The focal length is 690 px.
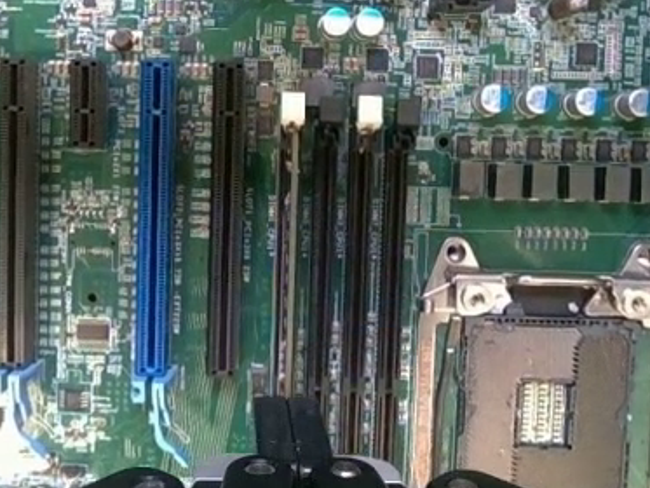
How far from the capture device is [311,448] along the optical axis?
125 millimetres

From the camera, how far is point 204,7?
0.640ft

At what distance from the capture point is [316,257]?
0.667 ft

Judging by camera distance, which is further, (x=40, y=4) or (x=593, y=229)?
(x=593, y=229)

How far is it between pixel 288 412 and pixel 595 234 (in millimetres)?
117

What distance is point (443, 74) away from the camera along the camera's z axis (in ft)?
0.669

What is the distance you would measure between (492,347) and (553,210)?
0.044 meters

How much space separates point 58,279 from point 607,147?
167 mm

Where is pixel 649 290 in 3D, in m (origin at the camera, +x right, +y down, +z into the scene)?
(0.092, 0.013, 0.211)

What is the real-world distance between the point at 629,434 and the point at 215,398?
0.124 meters

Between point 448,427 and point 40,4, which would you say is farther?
point 448,427

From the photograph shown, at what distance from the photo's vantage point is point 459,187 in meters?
0.204

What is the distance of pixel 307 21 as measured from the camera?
19.9 cm

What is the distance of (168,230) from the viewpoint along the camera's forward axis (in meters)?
0.196

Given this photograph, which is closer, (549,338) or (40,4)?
(40,4)

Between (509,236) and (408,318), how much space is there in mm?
38

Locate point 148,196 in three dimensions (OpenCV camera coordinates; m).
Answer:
(-0.051, -0.014, 0.193)

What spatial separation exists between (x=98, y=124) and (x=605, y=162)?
0.485 feet

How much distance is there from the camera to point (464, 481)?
0.359 ft

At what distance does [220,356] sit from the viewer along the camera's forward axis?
0.202 metres

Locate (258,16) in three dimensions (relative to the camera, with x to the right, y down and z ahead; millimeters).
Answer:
(-19, -67, 197)
